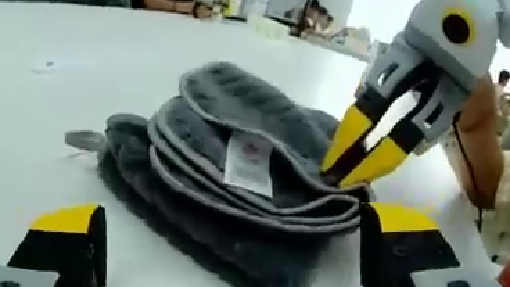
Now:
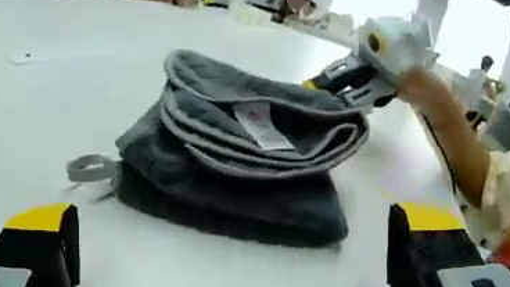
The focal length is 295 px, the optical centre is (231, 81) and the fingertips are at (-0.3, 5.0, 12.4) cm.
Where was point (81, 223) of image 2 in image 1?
[107, 225]
